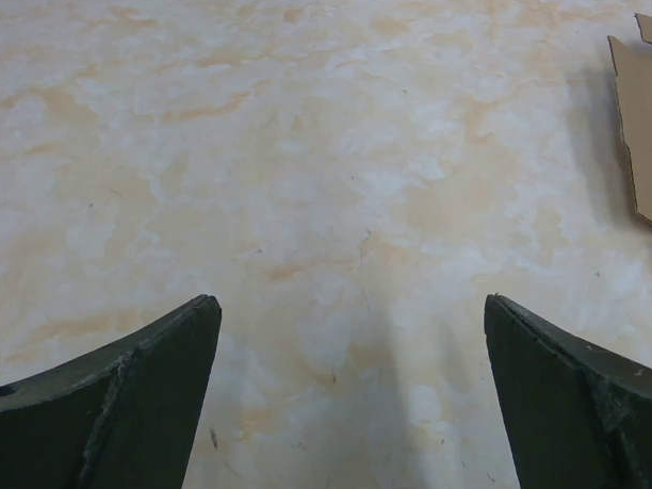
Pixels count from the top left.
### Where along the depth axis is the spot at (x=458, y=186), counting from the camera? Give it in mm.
252

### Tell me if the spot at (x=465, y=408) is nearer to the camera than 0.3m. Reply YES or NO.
YES.

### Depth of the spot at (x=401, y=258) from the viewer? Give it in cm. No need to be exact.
23

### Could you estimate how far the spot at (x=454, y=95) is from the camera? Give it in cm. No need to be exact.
29

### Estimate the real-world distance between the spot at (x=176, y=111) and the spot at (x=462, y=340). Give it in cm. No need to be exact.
23

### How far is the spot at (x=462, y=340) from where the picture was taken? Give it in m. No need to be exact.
0.21

